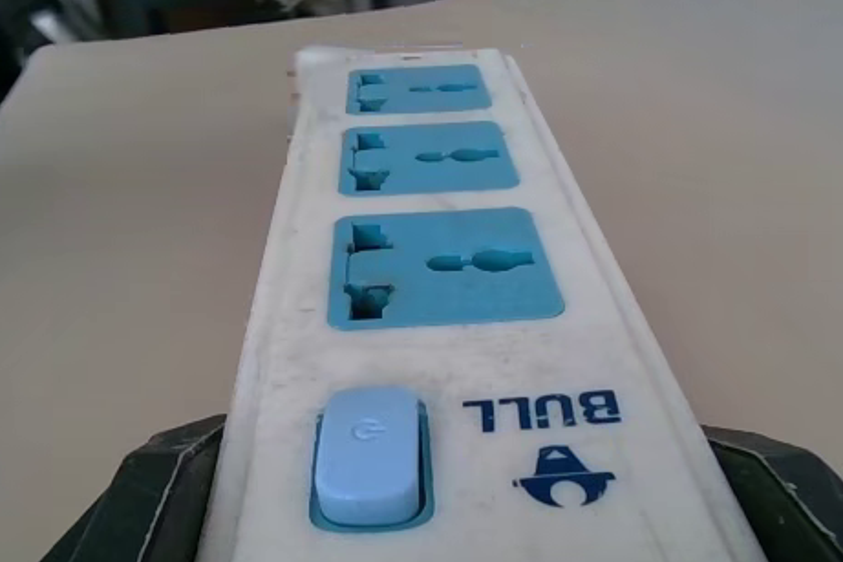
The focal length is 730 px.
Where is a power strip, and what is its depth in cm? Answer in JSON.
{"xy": [441, 297], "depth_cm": 10.3}
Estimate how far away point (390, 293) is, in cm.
10.4
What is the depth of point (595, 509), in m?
0.07
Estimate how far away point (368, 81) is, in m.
0.18
